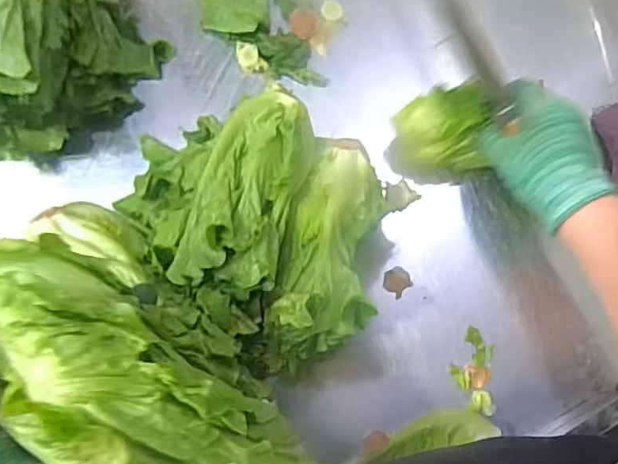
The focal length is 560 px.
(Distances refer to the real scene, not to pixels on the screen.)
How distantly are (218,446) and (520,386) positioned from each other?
0.298m

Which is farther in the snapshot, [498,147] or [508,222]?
[508,222]

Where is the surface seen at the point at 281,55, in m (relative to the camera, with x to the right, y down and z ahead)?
(-0.018, -0.148, 0.526)

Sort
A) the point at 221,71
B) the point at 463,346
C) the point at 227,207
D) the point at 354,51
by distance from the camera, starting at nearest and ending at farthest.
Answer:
the point at 227,207
the point at 463,346
the point at 221,71
the point at 354,51

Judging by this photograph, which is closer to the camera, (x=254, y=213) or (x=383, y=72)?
(x=254, y=213)

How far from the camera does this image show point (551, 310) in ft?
1.542

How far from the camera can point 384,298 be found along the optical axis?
480 mm

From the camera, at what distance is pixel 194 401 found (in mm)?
277

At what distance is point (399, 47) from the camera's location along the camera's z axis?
0.672 metres

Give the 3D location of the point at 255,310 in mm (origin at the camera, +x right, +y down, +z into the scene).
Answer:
(-37, 61, 429)

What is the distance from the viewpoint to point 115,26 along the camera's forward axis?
53.4 cm

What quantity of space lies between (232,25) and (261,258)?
23.7 centimetres

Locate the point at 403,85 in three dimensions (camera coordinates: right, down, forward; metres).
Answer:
(0.116, -0.170, 0.683)

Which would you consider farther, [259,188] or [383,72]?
[383,72]

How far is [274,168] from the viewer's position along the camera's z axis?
0.428 meters

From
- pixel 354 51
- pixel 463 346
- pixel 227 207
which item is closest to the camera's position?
pixel 227 207

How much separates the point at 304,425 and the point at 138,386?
255mm

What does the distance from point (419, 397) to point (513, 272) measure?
0.460 feet

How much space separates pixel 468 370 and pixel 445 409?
0.127ft

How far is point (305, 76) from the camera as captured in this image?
20.80 inches

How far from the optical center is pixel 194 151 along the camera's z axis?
0.470m

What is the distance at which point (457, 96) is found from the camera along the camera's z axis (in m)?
0.458

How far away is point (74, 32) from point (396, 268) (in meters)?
0.307
